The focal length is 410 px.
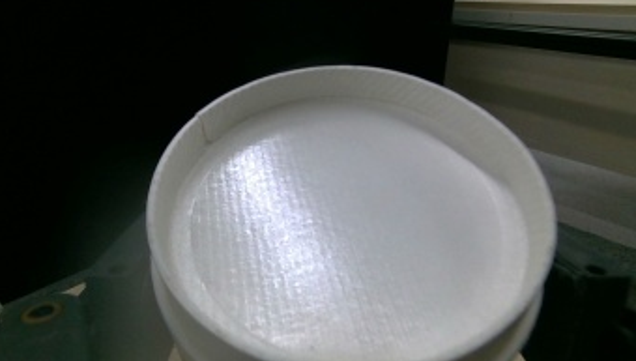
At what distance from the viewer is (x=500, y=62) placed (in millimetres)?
1359

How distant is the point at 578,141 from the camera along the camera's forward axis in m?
1.33

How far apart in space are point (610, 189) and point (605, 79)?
0.57 meters

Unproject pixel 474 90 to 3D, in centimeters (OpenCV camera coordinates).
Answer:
(54.0, -31.1, 145.2)

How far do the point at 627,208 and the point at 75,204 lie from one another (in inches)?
68.52

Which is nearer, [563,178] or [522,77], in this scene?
[522,77]

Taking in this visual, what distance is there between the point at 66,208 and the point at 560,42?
1110mm

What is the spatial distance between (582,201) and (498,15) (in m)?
0.83

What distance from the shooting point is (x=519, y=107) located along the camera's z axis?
54.74 inches

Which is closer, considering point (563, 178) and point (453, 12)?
point (453, 12)

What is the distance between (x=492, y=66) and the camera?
137.8 centimetres

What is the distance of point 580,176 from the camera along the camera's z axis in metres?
1.68

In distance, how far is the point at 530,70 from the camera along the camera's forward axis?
4.325 feet

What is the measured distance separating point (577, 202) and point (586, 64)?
561 mm

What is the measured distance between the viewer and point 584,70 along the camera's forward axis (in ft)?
4.05

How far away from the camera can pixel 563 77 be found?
127.3 centimetres

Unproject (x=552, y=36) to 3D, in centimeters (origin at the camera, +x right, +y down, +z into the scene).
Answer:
(50.2, -30.9, 90.7)

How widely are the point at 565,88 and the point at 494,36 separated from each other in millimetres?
483

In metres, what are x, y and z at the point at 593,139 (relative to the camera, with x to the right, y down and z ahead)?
(0.848, -0.126, 1.297)

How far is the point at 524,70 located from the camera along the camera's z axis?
1.33m
